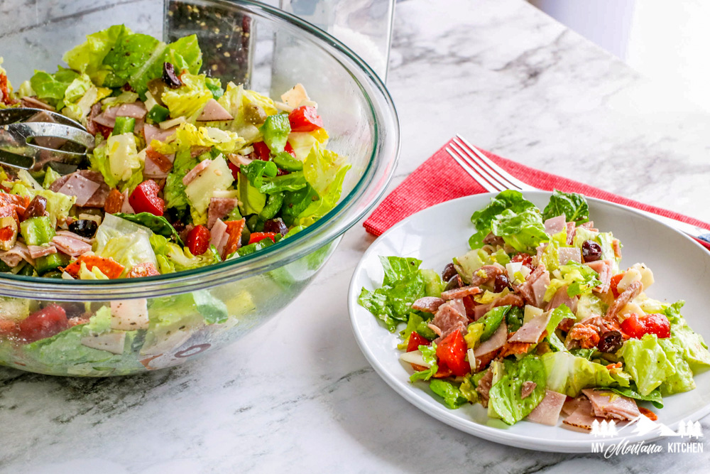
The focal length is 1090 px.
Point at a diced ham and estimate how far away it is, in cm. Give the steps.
Position in the image: (612, 404)
Endpoints: (582, 392), (640, 415)
Apparent size = √((640 − 582)² + (415 − 392)²) = 62 px
Real size ≈ 3.8 cm
Depth = focal length × real size / apparent size = 1090 × 3.8 / 62 = 66.8 cm
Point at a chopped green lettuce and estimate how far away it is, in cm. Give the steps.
Position in the image: (577, 374)
Endpoints: (545, 368), (628, 382)
Apparent size = √((628 − 545)² + (382 − 368)²) = 84 px
Real size ≈ 5.3 cm
Depth = focal length × real size / apparent size = 1090 × 5.3 / 84 = 68.8 cm
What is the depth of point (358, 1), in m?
0.936
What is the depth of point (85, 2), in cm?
89.7
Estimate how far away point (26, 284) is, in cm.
59.4
